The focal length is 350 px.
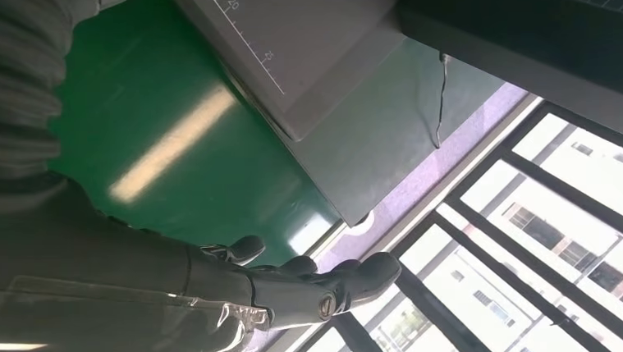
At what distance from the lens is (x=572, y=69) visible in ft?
0.763

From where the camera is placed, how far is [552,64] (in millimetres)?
240

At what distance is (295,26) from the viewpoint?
0.889 feet

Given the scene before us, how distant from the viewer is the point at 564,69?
23.6cm

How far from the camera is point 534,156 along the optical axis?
2334 millimetres

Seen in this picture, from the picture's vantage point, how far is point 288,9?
25.9cm

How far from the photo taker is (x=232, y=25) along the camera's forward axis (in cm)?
24.1

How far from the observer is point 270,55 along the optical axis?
0.894 feet
